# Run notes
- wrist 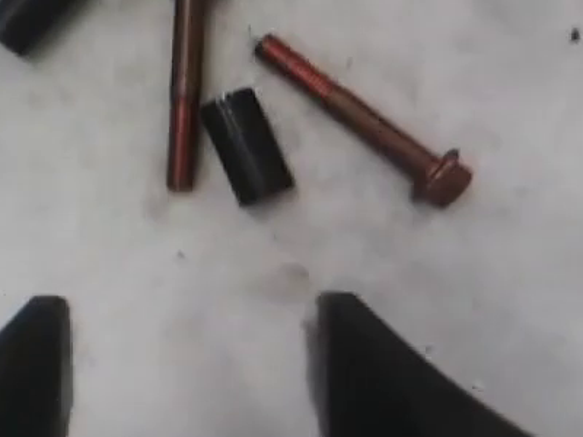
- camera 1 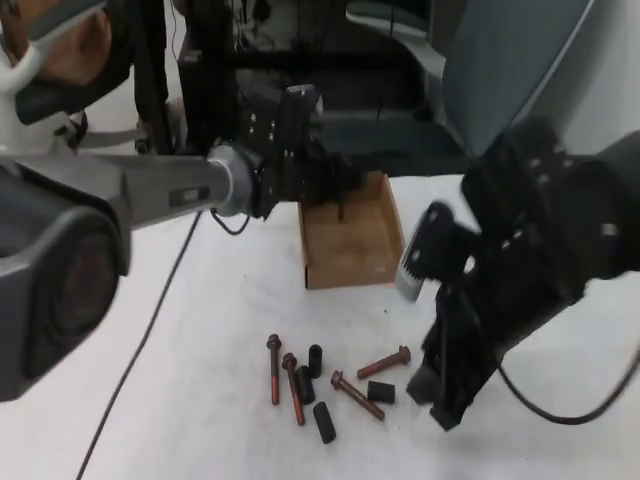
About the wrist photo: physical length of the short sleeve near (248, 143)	0.033 meters
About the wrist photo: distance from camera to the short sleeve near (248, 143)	0.209 meters
